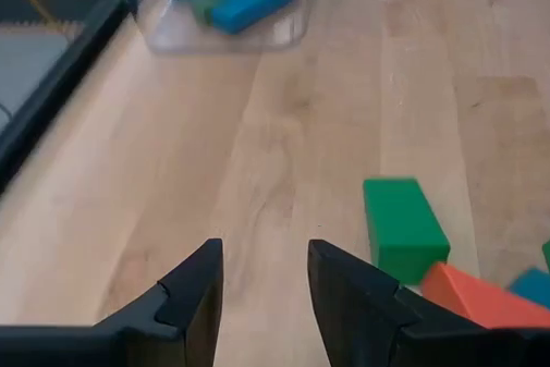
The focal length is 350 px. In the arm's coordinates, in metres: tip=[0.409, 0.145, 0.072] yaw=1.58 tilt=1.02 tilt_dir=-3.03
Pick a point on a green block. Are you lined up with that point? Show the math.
Green block: at (403, 227)
Going straight down, the gripper lands at: (282, 334)
Error right in the image ≈ 0.062 m
Error up in the image ≈ 0.039 m
Image right, in the arm's axes = (cos(yaw), sin(yaw)) = (cos(1.58), sin(1.58)) = (-0.009, 1.000)
Image up, in the arm's axes = (-sin(yaw), cos(yaw)) = (-1.000, -0.009)
Move = error right × image right + error up × image up = 0.062 × (-0.009, 1.000) + 0.039 × (-1.000, -0.009) = (-0.040, 0.062) m
Target = tip + move = (0.409, 0.145) + (-0.040, 0.062) = (0.369, 0.207) m
Distance to move = √((-0.040)² + 0.062²) = 0.074 m
Lined up (within 0.02 m)? 0.074 ≥ 0.02, so no
